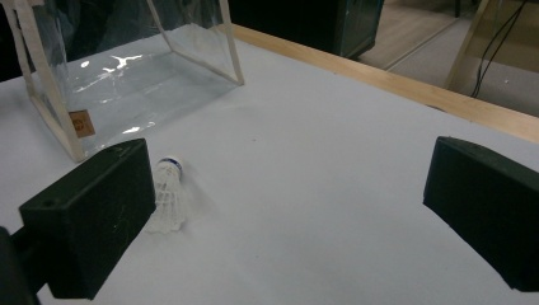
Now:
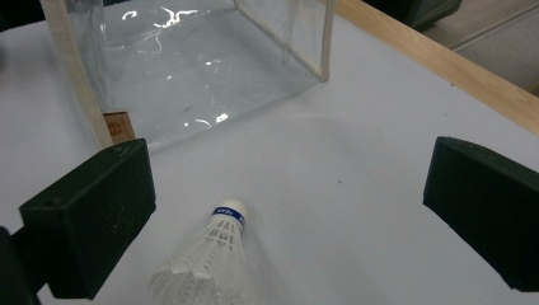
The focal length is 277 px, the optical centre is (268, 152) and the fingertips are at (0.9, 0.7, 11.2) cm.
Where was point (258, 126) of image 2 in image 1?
[192, 118]
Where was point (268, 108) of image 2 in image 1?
[199, 107]
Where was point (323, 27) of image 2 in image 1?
[229, 48]
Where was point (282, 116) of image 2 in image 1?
[210, 110]
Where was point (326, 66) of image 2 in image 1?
[239, 74]
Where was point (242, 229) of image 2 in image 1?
[179, 172]
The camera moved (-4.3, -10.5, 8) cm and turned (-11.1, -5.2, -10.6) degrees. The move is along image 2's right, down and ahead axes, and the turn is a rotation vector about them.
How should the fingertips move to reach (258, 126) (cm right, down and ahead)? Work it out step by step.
Same point in image 1: (192, 118)
Lens distortion: small
Corrected for the turn = (192, 118) rotated by (11.1, 5.2, 10.6) degrees = (228, 51)
Parallax in y = 51 - 126 = -75 px
Pixels from centre = 51 - 152 = -101 px
Depth = (focal length * move down - pixels from centre * move ahead) / parallax = (277 * (-10.5) - (-101) * 8) / (-75) = (-2908.5 - (-808)) / (-75) = -2100.5 / (-75) = 28.0 cm
Right of the camera = (x - centre x) * depth / focal length = (258 - 268) * 28.0 / 277 = -1.0 cm
Down from the camera = (y - centre y) * depth / focal length = (126 - 152) * 28.0 / 277 = -2.6 cm
From the fingertips = (right, down, depth) - fingertips = (-1.0, -2.6, 28.0) - (0.9, 0.7, 11.2) = (-1.9, -3.3, 16.8) cm
Would closing now pinch that exact spot? no
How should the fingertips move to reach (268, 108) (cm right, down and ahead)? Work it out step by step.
Same point in image 1: (199, 107)
Lens distortion: small
Corrected for the turn = (199, 107) rotated by (11.1, 5.2, 10.6) degrees = (237, 41)
Parallax in y = 41 - 108 = -67 px
Pixels from centre = 41 - 152 = -111 px
Depth = (focal length * move down - pixels from centre * move ahead) / parallax = (277 * (-10.5) - (-111) * 8) / (-67) = (-2908.5 - (-888)) / (-67) = -2020.5 / (-67) = 30.2 cm
Right of the camera = (x - centre x) * depth / focal length = (268 - 268) * 30.2 / 277 = 0.0 cm
Down from the camera = (y - centre y) * depth / focal length = (108 - 152) * 30.2 / 277 = -4.8 cm
From the fingertips = (right, down, depth) - fingertips = (0.0, -4.8, 30.2) - (0.9, 0.7, 11.2) = (-0.9, -5.5, 19.0) cm
Would closing now pinch that exact spot? no
